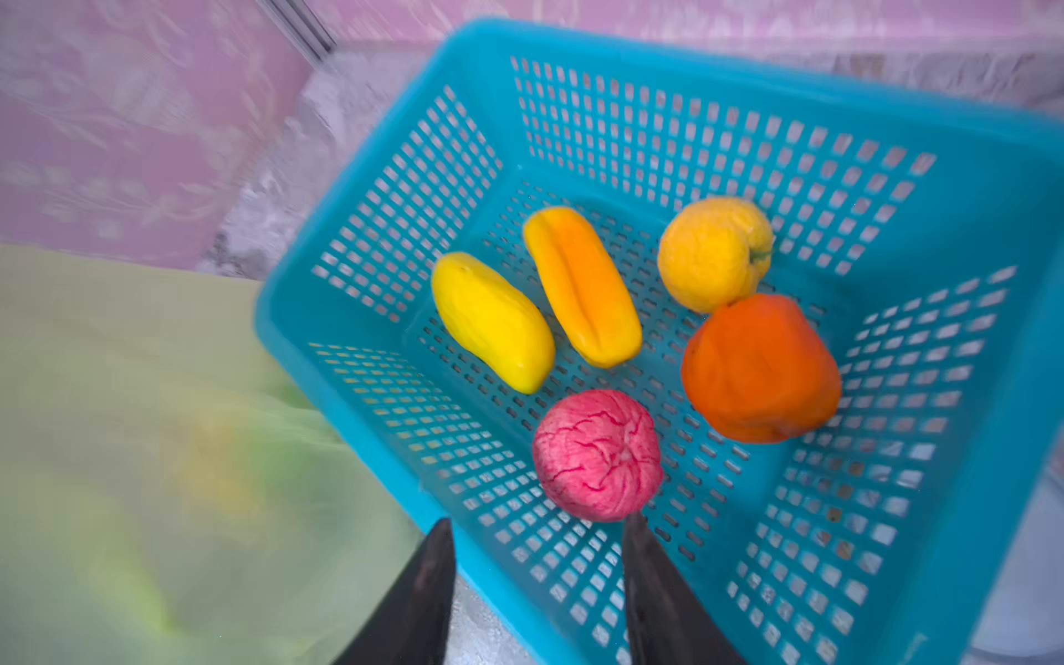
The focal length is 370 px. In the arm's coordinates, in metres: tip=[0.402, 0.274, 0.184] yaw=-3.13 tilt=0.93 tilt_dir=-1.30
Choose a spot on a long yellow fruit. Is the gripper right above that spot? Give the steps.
Long yellow fruit: pixel (582, 280)
Spot straight below the gripper: (599, 519)
Error right in the picture ≈ -0.001 m
Error up in the picture ≈ 0.131 m
Picture right, in the arm's axes = (cos(yaw), sin(yaw)) = (cos(-3.13), sin(-3.13)) = (-1.000, -0.012)
Picture up, in the arm's axes = (-sin(yaw), cos(yaw)) = (0.012, -1.000)
Move = error right · picture right + error up · picture up = -0.001 · (-1.000, -0.012) + 0.131 · (0.012, -1.000) = (0.003, -0.131) m
New position = tip + move = (0.402, 0.274) + (0.003, -0.131) = (0.405, 0.143) m
Distance to move = √(0.003² + (-0.131)²) = 0.131 m
Lined up (within 0.02 m)? 0.131 ≥ 0.02, so no
